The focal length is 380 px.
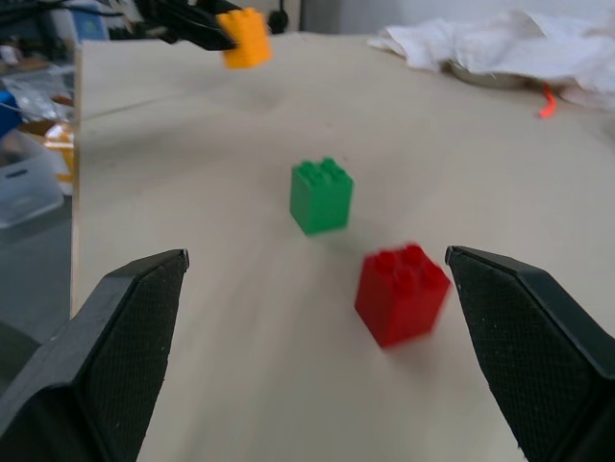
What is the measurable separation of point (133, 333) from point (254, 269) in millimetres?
161

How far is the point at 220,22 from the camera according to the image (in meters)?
0.34

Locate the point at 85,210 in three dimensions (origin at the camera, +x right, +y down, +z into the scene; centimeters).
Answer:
(-15.5, -1.1, 26.9)

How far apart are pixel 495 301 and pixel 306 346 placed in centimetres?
12.3

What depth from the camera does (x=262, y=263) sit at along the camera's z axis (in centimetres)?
23.4

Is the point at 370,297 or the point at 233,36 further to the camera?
the point at 233,36

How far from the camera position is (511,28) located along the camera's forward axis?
1.895ft

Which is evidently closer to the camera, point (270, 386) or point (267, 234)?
point (270, 386)

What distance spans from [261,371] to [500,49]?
61.2cm

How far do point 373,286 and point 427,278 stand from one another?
0.03 m

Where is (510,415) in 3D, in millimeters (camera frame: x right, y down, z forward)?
(41, 38, 74)

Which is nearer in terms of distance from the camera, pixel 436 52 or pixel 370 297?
pixel 370 297

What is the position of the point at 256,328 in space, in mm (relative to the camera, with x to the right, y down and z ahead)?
(-24, 53, 194)

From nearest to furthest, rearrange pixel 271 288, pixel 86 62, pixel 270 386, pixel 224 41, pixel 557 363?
1. pixel 557 363
2. pixel 270 386
3. pixel 271 288
4. pixel 224 41
5. pixel 86 62

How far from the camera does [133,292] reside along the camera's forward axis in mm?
71

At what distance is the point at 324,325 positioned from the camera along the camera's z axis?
19.9 centimetres

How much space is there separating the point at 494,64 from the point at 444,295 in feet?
1.72

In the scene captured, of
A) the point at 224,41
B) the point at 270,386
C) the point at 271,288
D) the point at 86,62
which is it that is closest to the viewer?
the point at 270,386

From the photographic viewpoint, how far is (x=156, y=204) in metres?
0.28

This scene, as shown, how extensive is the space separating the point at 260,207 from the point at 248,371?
0.446 feet

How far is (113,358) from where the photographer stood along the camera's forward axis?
6.2 centimetres

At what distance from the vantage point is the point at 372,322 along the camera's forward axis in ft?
0.64

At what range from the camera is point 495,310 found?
0.08m
